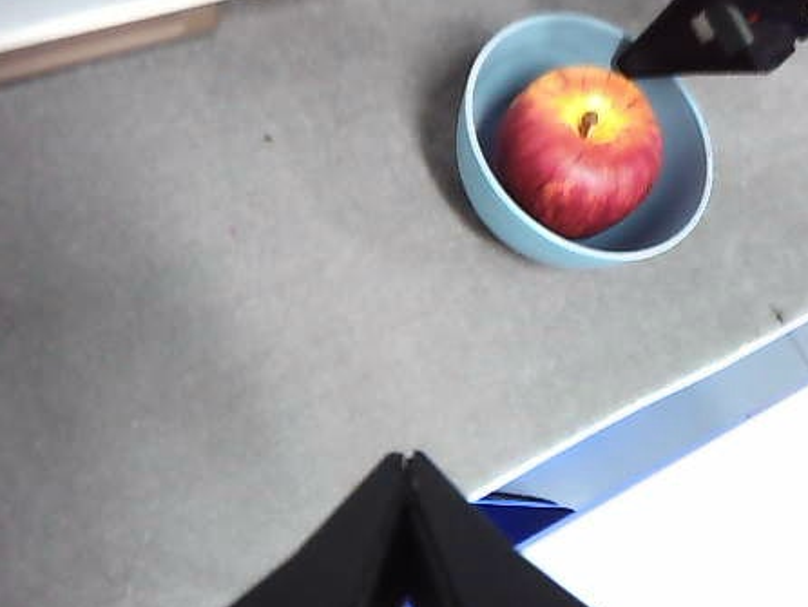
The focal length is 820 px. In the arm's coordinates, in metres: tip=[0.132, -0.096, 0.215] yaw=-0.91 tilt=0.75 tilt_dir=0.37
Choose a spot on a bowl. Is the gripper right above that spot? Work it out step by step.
Bowl: at (682, 203)
Where the gripper would land: (264, 578)
Offset right in the image ≈ 0.171 m
Offset up in the image ≈ 0.160 m
Image right, in the arm's axes = (cos(yaw), sin(yaw)) = (cos(-0.91), sin(-0.91)) = (0.614, -0.790)
Image up, in the arm's axes = (-sin(yaw), cos(yaw)) = (0.790, 0.614)
Move = offset right · image right + offset up · image up = 0.171 · (0.614, -0.790) + 0.160 · (0.790, 0.614) = (0.231, -0.037) m
New position = tip + move = (0.132, -0.096) + (0.231, -0.037) = (0.363, -0.133) m
Length of the move = √(0.231² + (-0.037)²) = 0.234 m
Lined up (within 0.02 m)? 0.234 ≥ 0.02, so no
